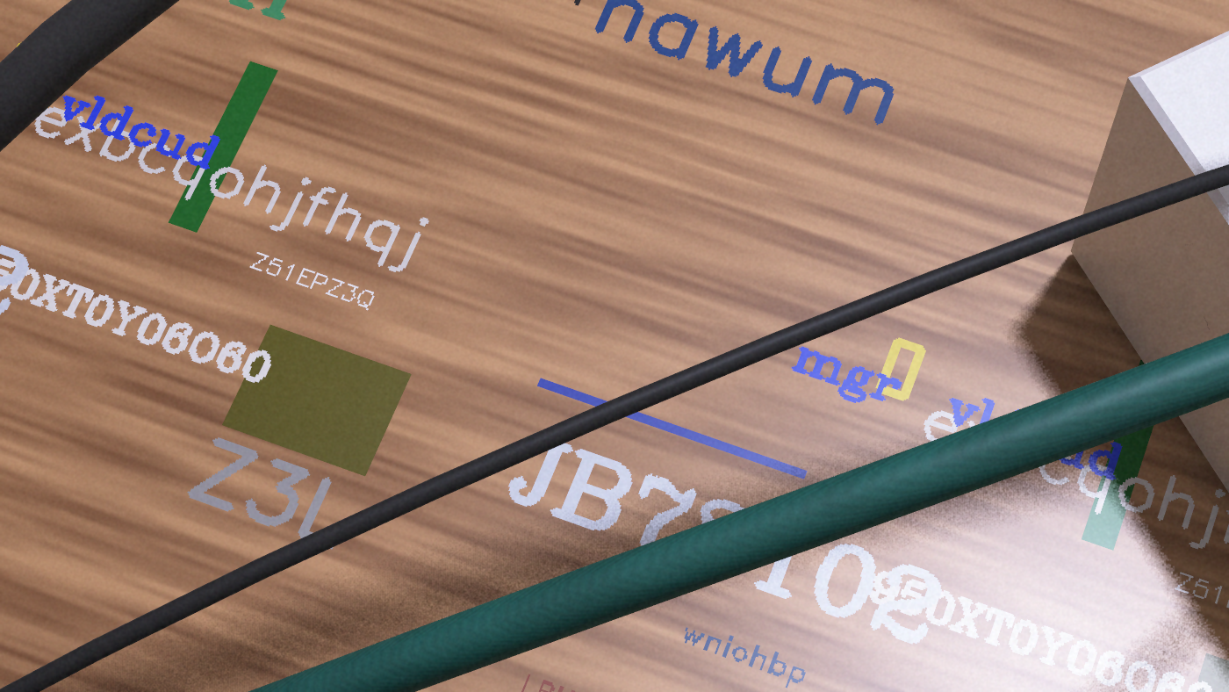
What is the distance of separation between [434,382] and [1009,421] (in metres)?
0.305

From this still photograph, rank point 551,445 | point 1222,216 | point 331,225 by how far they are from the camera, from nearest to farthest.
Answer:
point 551,445 < point 1222,216 < point 331,225

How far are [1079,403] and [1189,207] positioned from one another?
0.224 metres

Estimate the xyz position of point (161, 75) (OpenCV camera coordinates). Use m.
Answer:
(-0.130, -0.078, 0.790)

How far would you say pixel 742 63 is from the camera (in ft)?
2.596

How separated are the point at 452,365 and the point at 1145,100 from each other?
202 millimetres

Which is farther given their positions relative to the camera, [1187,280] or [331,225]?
[331,225]

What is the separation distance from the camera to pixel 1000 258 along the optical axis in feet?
1.641

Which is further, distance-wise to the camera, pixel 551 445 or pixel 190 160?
pixel 190 160

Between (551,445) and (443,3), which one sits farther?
(443,3)

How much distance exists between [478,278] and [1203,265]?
0.200 meters

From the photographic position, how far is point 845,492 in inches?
18.37

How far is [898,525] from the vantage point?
0.731 m

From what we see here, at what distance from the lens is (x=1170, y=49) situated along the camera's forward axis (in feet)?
2.602

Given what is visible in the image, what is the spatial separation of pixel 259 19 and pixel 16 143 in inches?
3.09

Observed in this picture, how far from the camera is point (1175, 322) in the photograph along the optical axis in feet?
2.351

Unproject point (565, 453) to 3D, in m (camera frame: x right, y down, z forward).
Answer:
(-0.013, 0.029, 0.740)

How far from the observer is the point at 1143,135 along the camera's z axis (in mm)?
684

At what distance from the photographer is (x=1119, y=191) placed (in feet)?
2.340

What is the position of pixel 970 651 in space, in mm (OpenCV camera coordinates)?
(93, 80, 716)

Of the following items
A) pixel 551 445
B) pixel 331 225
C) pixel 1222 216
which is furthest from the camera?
pixel 331 225

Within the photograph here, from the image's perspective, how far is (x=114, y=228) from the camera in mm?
769

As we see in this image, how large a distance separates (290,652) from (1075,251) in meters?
0.241
